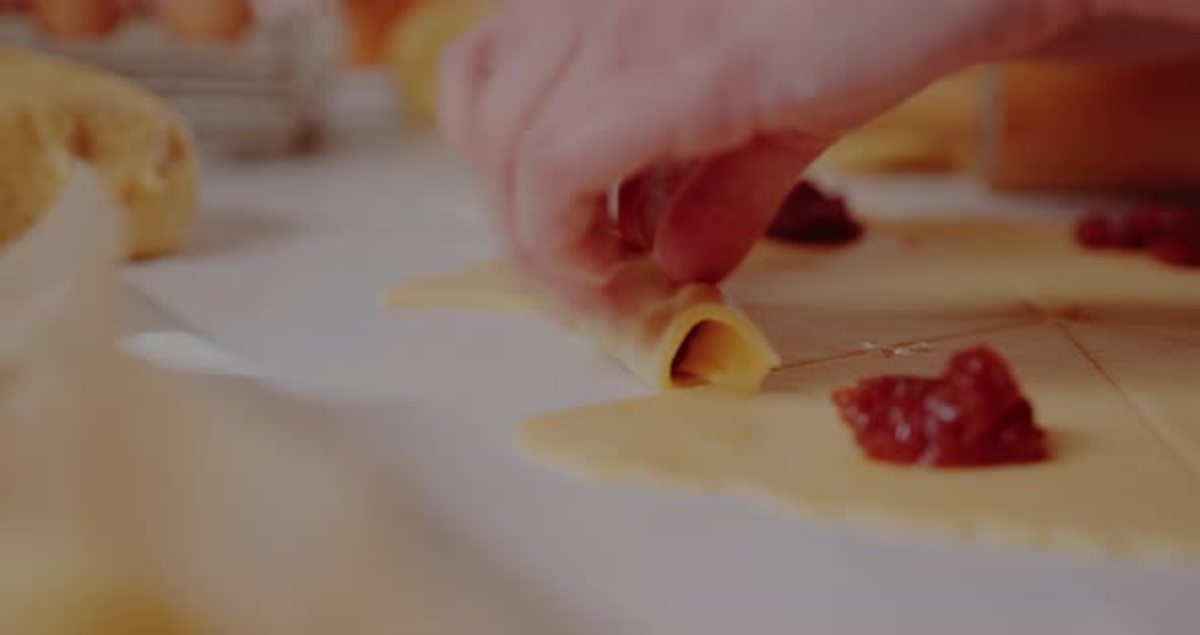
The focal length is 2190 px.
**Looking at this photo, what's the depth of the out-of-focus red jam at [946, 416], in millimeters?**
446 millimeters

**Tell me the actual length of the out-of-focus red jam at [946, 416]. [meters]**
0.039 meters

